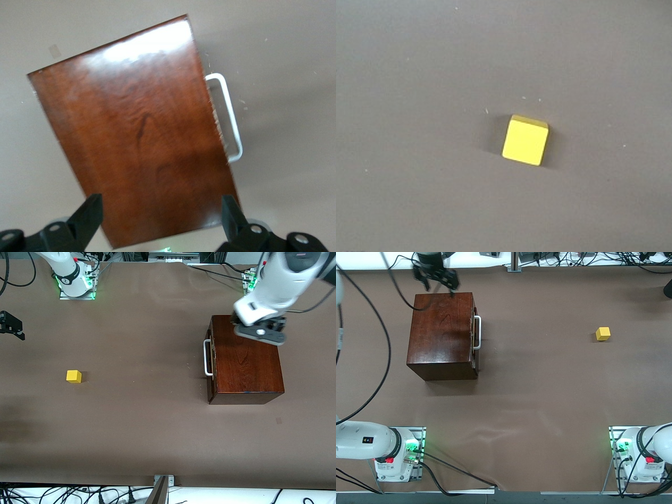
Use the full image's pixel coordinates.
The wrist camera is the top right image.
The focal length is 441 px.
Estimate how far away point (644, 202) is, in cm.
60.4
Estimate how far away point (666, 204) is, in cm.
60.3
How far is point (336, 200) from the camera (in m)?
0.628
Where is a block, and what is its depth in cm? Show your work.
Location: (527, 141)
Edges: (520, 162), (531, 119)
Span in pixels = √((531 - 520)² + (162 - 119)²) = 44 px
Real span ≈ 5.6 cm
Distance from the camera = focal length × real span / span in pixels = 441 × 5.6 / 44 = 56.1 cm
